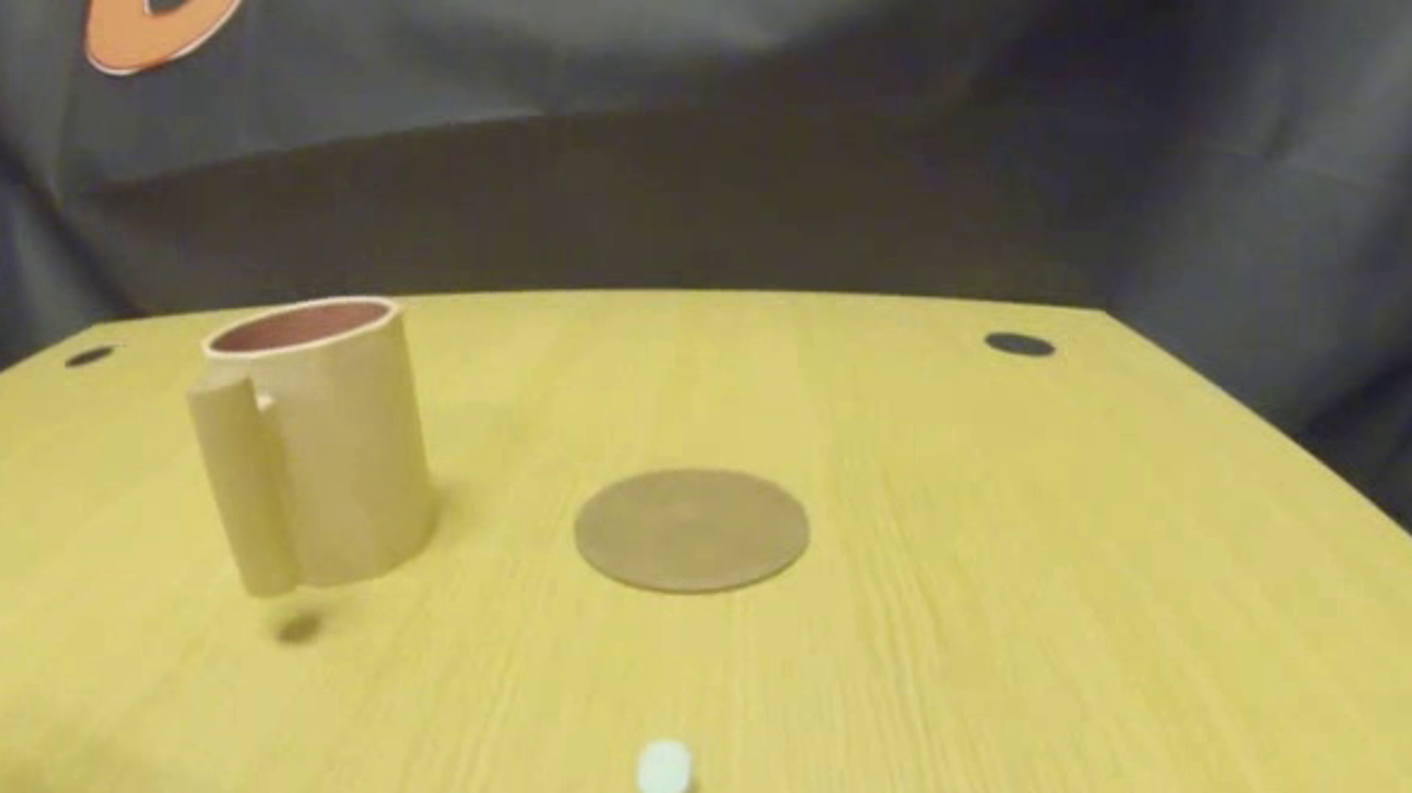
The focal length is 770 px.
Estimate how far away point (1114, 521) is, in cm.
30.7
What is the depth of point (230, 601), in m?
0.258
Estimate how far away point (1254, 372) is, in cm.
61.7
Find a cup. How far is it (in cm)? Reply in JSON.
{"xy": [302, 401], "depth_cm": 23.4}
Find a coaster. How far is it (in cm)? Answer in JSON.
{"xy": [675, 526], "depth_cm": 30.9}
